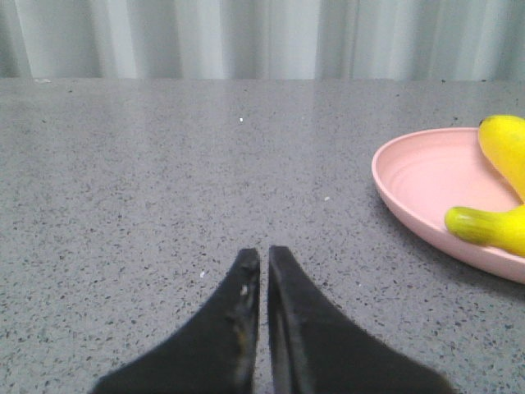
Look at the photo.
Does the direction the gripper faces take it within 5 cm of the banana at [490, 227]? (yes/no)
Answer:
no
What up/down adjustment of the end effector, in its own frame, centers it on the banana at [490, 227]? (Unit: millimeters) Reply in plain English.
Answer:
The up/down offset of the banana at [490, 227] from the tool axis, in the gripper's frame, is 22 mm down.
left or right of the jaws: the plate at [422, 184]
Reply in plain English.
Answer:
The plate at [422, 184] is positioned to the gripper's right.
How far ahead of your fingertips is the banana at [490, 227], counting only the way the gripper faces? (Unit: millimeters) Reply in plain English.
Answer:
The banana at [490, 227] lies ahead of the gripper tips, along the gripper axis, by 84 mm.
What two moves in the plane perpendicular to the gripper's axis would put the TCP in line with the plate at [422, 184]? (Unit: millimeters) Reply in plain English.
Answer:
The alignment correction needed for the plate at [422, 184] in the tool frame is 128 mm right and 43 mm down.
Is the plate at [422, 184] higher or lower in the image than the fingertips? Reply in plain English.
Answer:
In the image, the plate at [422, 184] appears higher than the fingertips.
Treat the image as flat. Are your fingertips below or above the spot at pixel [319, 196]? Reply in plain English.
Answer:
The fingertips appear below the spot at pixel [319, 196] in the image.
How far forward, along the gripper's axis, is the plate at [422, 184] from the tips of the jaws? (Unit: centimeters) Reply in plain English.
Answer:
Projected onto the approach axis, the distance from the fingertips to the plate at [422, 184] comes to 19.9 cm.
